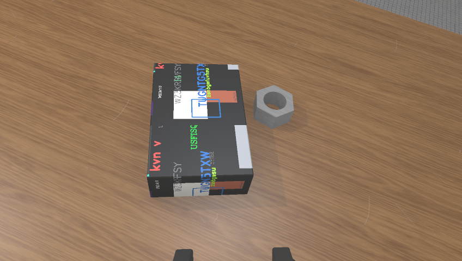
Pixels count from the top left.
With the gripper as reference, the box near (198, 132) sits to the left.
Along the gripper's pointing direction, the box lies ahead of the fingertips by 17 centimetres.
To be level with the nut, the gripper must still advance 25 centimetres.
